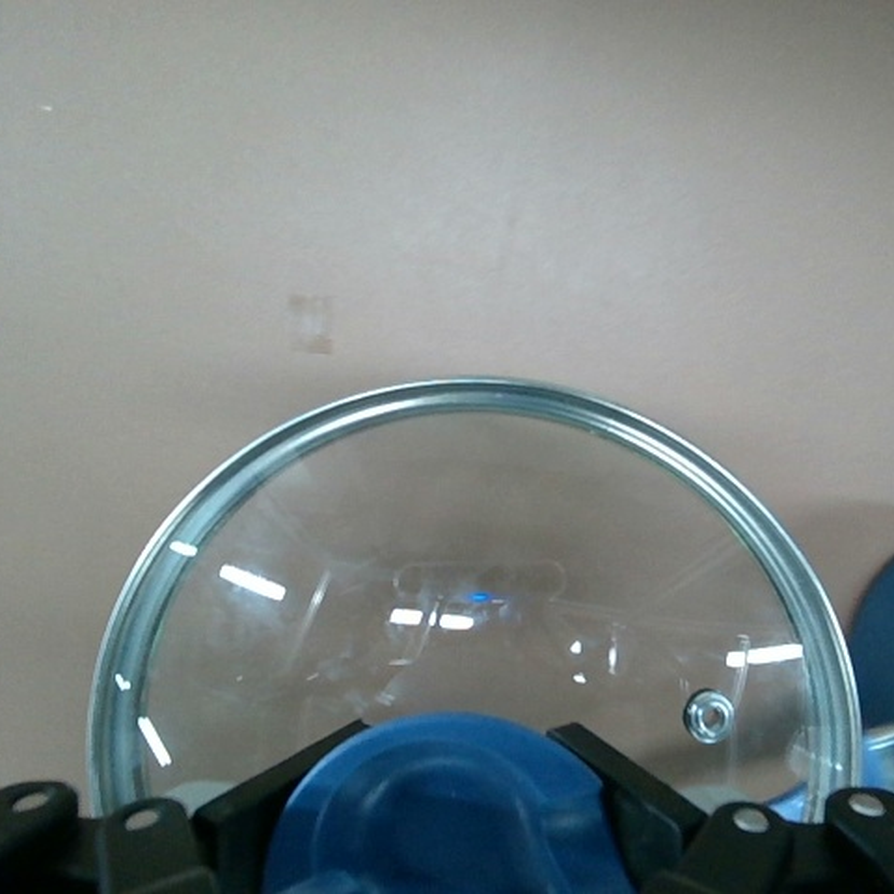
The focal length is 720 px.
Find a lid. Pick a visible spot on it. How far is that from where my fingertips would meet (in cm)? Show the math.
Where the fingertips would meet: at (470, 727), depth: about 16.4 cm
Lid: at (513, 550), depth: about 32.1 cm
Forward = object depth - fingertip depth = 32.1 - 16.4 = 15.7 cm
Right of the fingertips: about 0.9 cm
Down from the fingertips: about -2.0 cm
Straight-line distance = sqrt(forward^2 + right^2 + down^2) = sqrt(15.7^2 + 0.9^2 + (-2.0)^2) = 15.9 cm
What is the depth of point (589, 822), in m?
0.116
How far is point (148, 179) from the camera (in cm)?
35.1
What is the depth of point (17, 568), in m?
0.391
